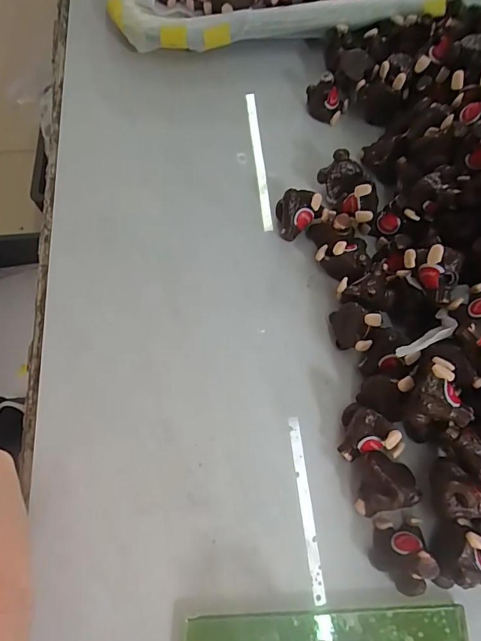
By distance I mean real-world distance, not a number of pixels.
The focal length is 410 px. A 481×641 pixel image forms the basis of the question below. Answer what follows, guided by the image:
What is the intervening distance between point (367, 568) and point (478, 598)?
4.1 centimetres

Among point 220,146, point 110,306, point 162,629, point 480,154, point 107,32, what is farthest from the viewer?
point 107,32

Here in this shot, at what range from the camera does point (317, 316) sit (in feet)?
0.65

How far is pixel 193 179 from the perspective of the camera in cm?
23.0

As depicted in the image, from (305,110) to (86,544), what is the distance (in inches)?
9.74

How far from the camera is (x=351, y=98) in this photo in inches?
9.12

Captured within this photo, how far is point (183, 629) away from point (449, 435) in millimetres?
122

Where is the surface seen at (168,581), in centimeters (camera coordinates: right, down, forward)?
(-2.8, 10.0, 15.5)

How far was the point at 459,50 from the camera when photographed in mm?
194

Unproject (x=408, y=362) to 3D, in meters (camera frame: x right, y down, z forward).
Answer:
(0.069, 0.017, 0.168)

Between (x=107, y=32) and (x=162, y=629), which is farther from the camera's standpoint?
(x=107, y=32)

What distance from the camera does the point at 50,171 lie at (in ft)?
0.78

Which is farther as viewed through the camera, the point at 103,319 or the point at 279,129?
the point at 279,129

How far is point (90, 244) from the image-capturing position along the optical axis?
218 millimetres

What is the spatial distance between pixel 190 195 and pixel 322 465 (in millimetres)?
155

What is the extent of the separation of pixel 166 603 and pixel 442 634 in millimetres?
100

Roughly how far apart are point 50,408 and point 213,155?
15.9 centimetres

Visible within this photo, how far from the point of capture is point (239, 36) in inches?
9.43

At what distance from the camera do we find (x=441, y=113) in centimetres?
19.5

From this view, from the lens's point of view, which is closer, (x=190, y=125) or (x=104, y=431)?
(x=104, y=431)

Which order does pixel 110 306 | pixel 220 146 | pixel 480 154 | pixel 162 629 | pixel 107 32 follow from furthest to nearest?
pixel 107 32
pixel 220 146
pixel 110 306
pixel 480 154
pixel 162 629

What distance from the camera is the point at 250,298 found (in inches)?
7.96

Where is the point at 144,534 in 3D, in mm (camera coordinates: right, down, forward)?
(-38, 85, 161)
